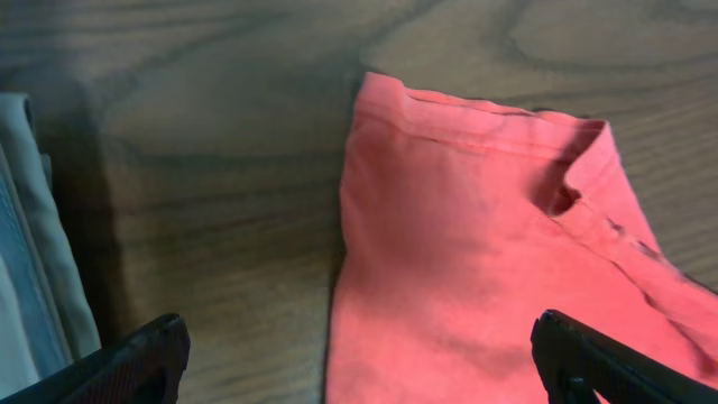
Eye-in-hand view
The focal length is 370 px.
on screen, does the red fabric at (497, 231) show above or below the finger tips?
above
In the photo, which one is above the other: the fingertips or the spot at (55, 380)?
the fingertips
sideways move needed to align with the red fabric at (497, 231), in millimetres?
64 mm right
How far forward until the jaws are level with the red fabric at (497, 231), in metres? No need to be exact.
0.08 m
